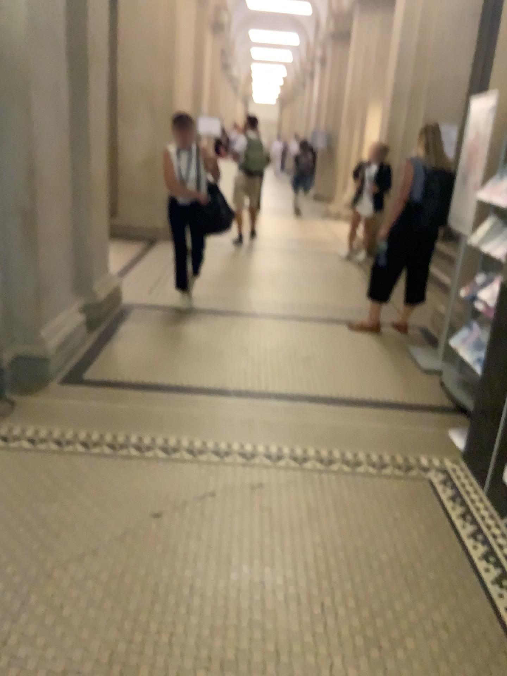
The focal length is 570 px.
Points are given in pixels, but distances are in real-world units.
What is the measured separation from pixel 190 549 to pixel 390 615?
73 cm

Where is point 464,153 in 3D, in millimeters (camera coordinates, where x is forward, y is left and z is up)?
(3754, -1393, 1164)

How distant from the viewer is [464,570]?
2117 millimetres

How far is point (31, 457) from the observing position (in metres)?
2.61

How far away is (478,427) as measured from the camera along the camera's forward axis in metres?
2.78

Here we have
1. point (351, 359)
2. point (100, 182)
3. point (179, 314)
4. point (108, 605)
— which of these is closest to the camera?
point (108, 605)

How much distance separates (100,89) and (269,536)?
341 centimetres

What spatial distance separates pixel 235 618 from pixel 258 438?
3.93 ft

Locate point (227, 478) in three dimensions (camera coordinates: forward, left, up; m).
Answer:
(2.57, 0.11, -0.66)

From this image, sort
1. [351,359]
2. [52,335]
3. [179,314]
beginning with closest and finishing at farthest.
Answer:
1. [52,335]
2. [351,359]
3. [179,314]

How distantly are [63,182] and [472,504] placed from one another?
109 inches

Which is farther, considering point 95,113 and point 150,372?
point 95,113

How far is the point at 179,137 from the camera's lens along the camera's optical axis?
185 inches

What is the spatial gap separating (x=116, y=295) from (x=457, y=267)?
2.74m

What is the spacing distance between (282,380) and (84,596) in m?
2.03

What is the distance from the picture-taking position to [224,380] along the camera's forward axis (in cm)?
359

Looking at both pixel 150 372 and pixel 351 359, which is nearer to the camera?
pixel 150 372

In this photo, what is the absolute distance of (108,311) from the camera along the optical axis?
4457mm

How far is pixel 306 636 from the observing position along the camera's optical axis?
5.84ft

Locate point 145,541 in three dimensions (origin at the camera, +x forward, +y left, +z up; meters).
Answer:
(2.12, 0.40, -0.78)

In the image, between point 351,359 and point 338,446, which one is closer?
point 338,446

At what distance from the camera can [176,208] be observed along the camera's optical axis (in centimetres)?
488

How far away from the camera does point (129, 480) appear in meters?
2.49
